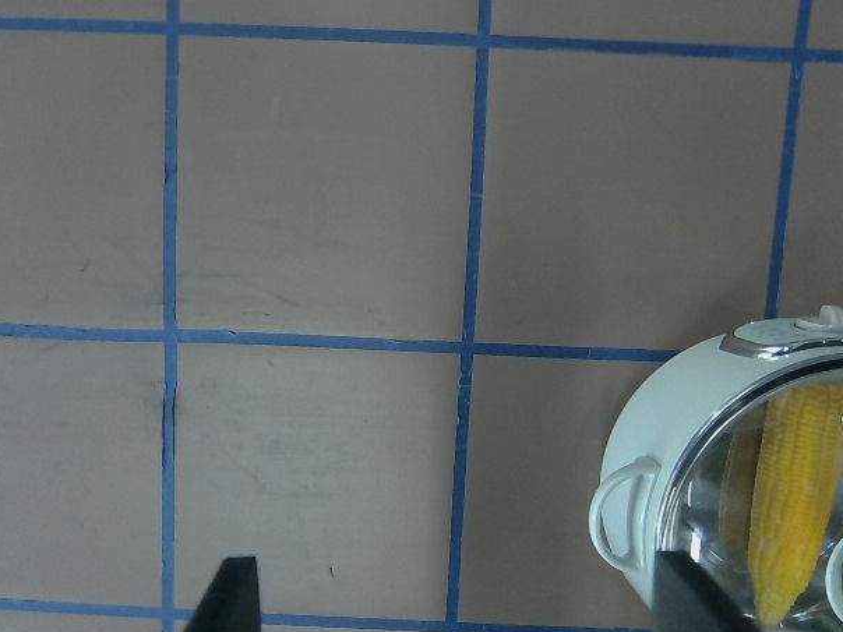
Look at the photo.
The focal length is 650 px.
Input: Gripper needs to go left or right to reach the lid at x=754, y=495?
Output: Right for the lid at x=754, y=495.
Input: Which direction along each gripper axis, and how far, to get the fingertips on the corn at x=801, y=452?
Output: It's 25.9 cm right, 5.0 cm down and 27.0 cm forward in the gripper's frame.
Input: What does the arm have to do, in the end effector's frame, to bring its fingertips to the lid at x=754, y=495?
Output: Measured from the fingertips in gripper coordinates, the lid at x=754, y=495 lies 24.4 cm right, 9.0 cm down and 29.9 cm forward.
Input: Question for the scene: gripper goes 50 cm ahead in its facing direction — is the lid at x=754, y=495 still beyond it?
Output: nope
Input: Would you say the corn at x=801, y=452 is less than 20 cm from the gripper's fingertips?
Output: nope
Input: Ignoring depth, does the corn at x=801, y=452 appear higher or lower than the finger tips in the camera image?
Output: The corn at x=801, y=452 is higher in the camera image.
